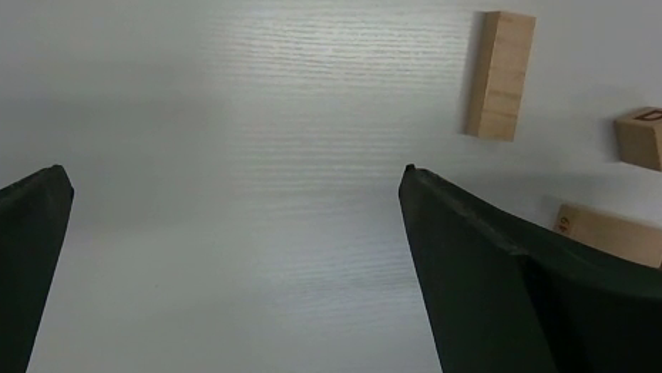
How deep is the narrow block @ (506,40) relative to the fingertips, in the gripper's pointing direction? -> 15.7 centimetres.
What is the fingertip distance to the chunky block @ (624,237)? -> 32.4 centimetres.
Check whether the narrow block @ (506,40) lies right of the TCP. -> Yes.
